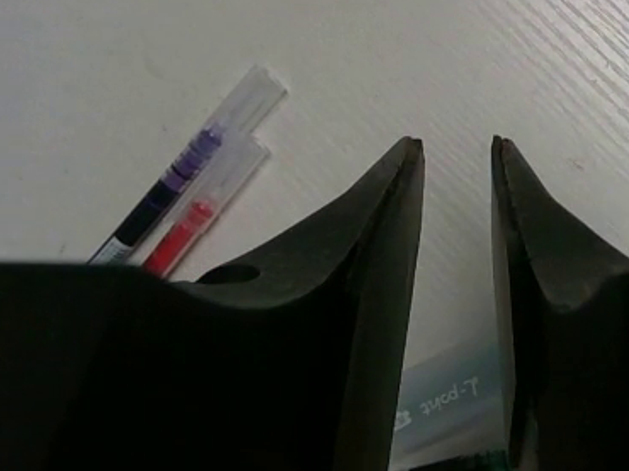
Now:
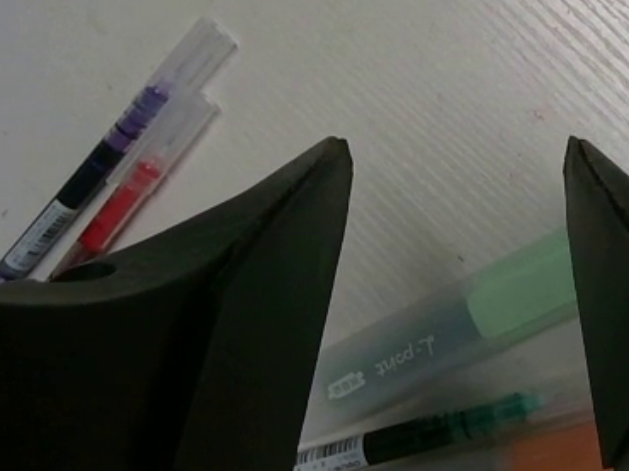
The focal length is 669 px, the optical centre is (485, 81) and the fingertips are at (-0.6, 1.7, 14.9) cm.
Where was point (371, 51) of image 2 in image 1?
[417, 100]
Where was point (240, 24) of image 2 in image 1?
[290, 71]
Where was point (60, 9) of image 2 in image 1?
[118, 53]
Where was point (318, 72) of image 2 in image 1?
[365, 118]
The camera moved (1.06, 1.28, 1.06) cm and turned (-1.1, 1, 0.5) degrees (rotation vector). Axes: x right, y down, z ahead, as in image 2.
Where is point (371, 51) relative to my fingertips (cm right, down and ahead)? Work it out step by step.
In image 1: (417, 100)
Lens distortion: small
With the camera's turn undone = (417, 100) rotated by (1.1, -1, -0.5) degrees = (405, 88)
Disparity in y = 88 - 51 = 37 px
Pixels from centre = 88 - 81 = 7 px
Depth = (focal length * move down - pixels from centre * move ahead) / disparity = (669 * 1.28 - 7 * 1.06) / 37 = (856.32 - 7.42) / 37 = 848.9 / 37 = 22.9 cm
Right of the camera = (x - centre x) * depth / focal length = (371 - 485) * 22.9 / 669 = -3.9 cm
Down from the camera = (y - centre y) * depth / focal length = (51 - 81) * 22.9 / 669 = -1.0 cm
From the fingertips = (right, down, depth) - fingertips = (-3.9, -1.0, 22.9) - (-0.6, 1.7, 14.9) = (-3.3, -2.7, 8.0) cm
Is that point where the fingertips would close? no
